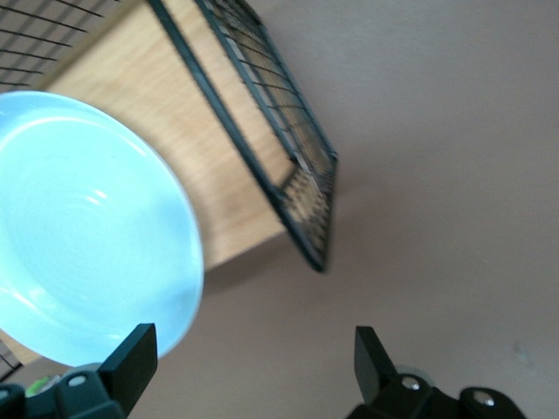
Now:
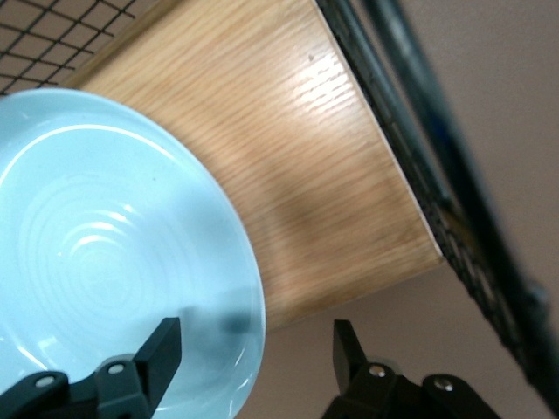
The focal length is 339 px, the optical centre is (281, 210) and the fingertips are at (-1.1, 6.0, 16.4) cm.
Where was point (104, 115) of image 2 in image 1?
[70, 109]
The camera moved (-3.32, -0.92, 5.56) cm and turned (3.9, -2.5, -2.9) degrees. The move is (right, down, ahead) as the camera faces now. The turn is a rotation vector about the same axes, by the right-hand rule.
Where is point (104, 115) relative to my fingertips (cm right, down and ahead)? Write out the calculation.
Match in image 1: (70, 109)
Lens distortion: small
Corrected for the turn = (70, 109) rotated by (-3.9, 2.5, 2.9) degrees = (98, 126)
Parallax in y = 126 - 115 = 11 px
Pixels from centre = 126 - 210 = -84 px
Depth = (focal length · move down - pixels from centre · move ahead) / parallax = (339 · (-0.92) - (-84) · 5.56) / 11 = (-311.88 - (-467.04)) / 11 = 155.16 / 11 = 14.1 cm
Right of the camera = (x - centre x) · depth / focal length = (104 - 281) · 14.1 / 339 = -7.4 cm
Down from the camera = (y - centre y) · depth / focal length = (115 - 210) · 14.1 / 339 = -4.0 cm
Offset = (right, down, depth) - fingertips = (-7.4, -4.0, 14.1) - (-1.1, 6.0, 16.4) = (-6.3, -10.0, -2.3) cm
Between the fingers? no
